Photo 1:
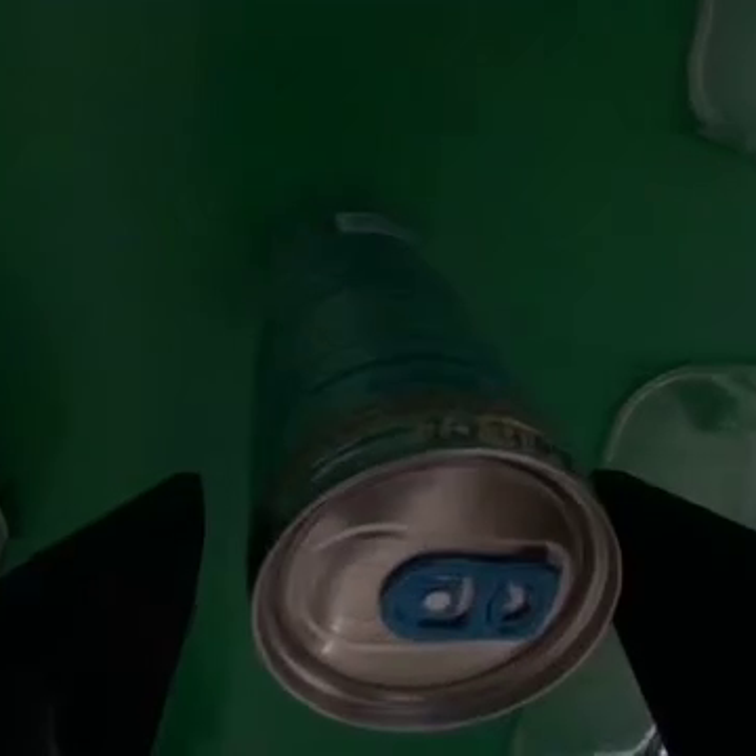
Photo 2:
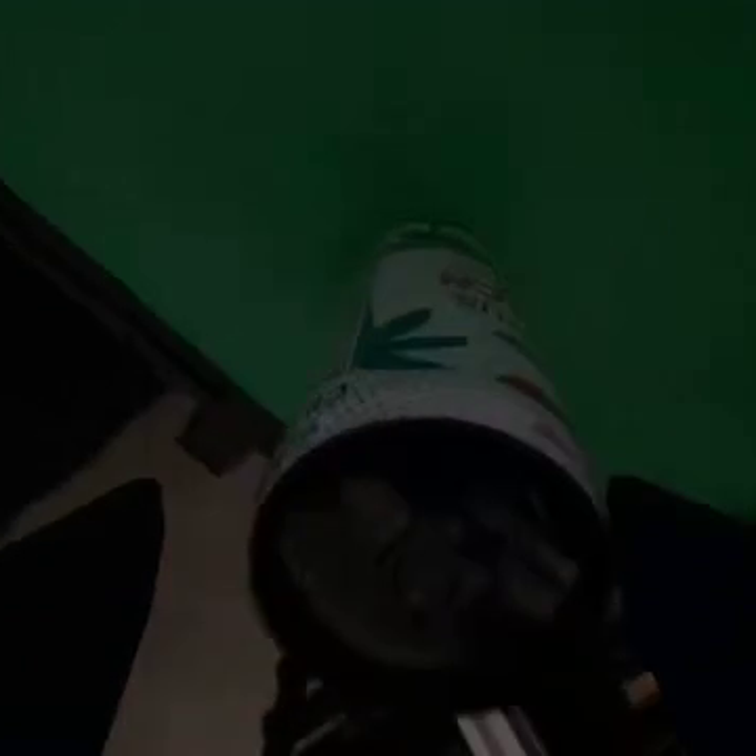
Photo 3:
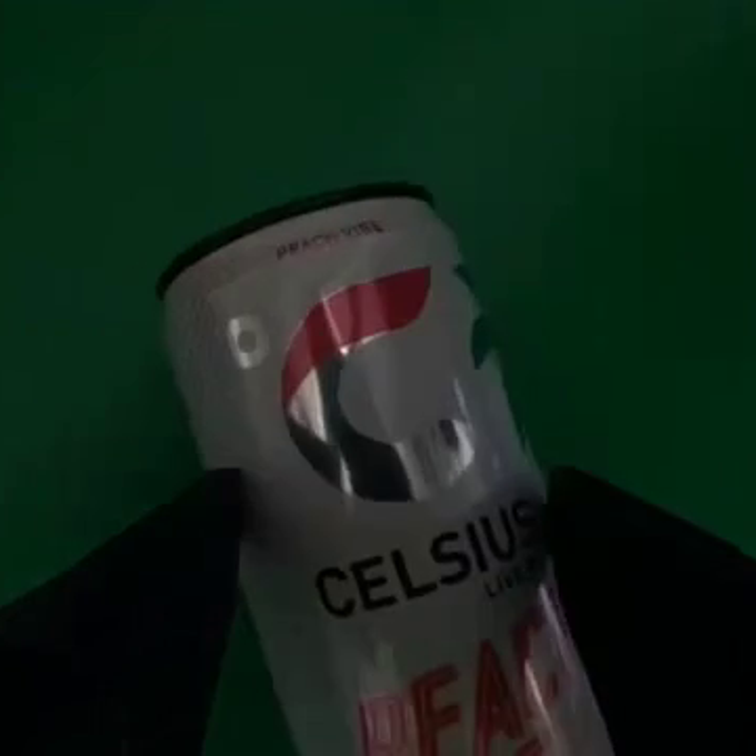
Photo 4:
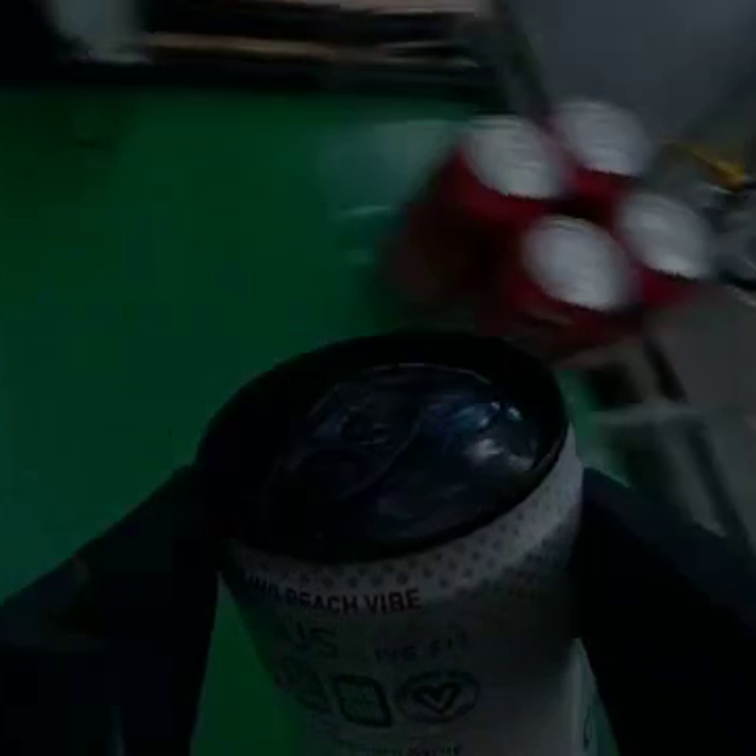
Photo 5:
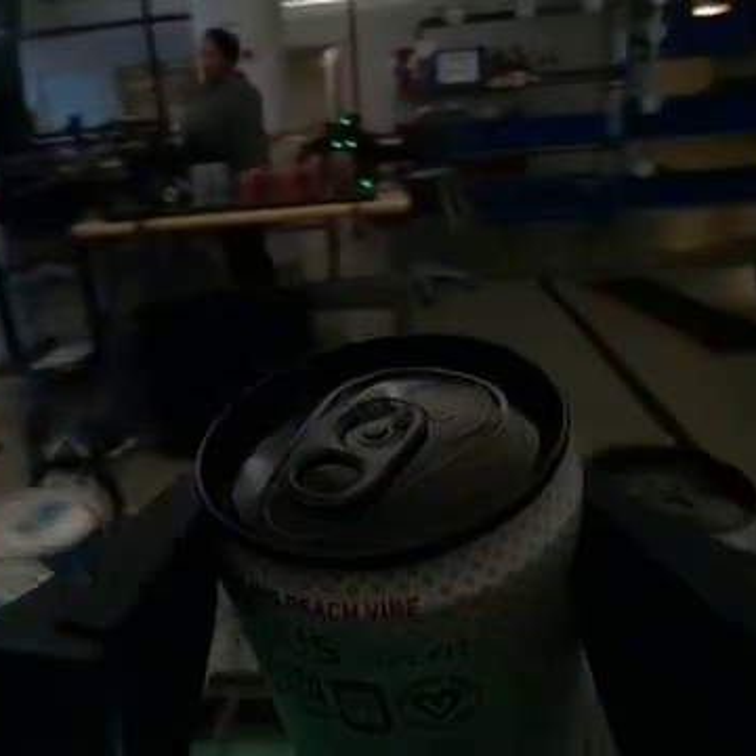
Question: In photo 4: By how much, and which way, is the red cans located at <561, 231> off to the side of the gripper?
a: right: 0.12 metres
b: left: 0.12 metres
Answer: a

